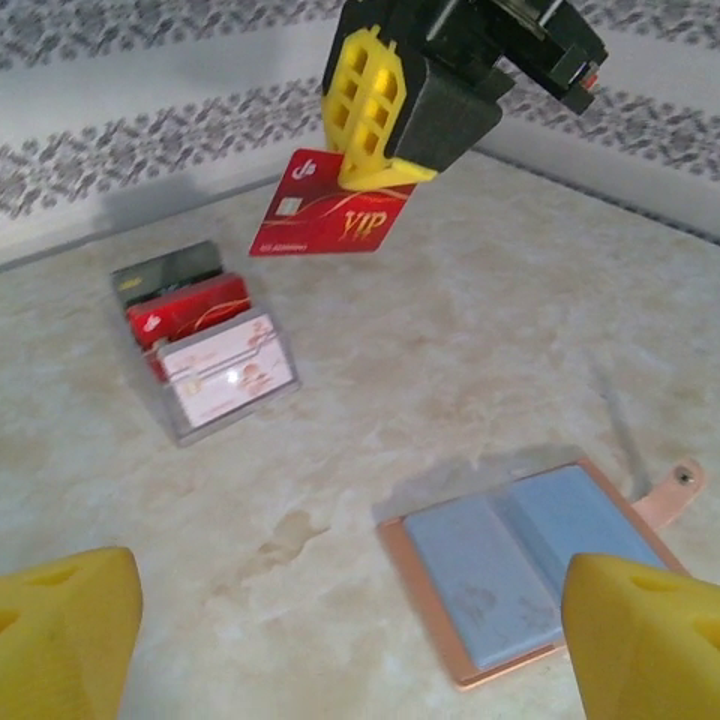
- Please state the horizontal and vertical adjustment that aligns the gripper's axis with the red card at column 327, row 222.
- 0.4 in to the left, then 0.4 in up
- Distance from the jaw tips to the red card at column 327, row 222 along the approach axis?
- 8.1 in
